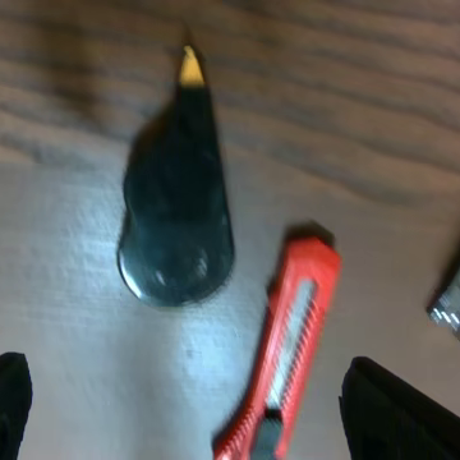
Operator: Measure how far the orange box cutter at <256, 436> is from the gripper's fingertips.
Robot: Distance is 14.6 centimeters.
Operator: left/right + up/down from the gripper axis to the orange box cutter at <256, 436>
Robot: The gripper should go 3.8 centimeters to the right and 11.8 centimeters down.
